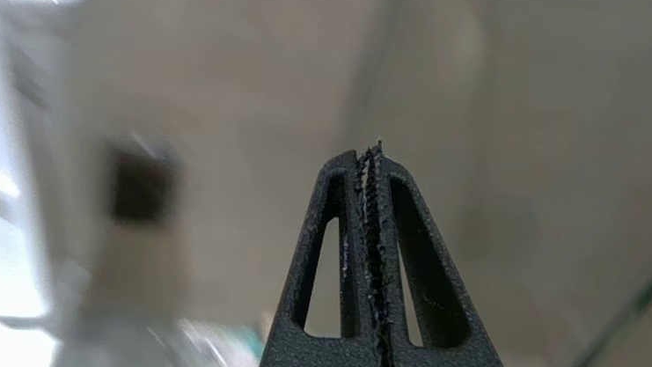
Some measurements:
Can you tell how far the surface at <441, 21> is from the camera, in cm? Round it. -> Around 68 cm.
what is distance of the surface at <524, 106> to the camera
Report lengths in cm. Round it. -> Around 76 cm.
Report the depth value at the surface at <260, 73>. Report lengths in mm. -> Around 719 mm.
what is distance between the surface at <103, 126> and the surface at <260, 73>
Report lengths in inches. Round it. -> Around 9 in.
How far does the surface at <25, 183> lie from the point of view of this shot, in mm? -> Around 440 mm.
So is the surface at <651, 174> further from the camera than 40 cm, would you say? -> Yep.
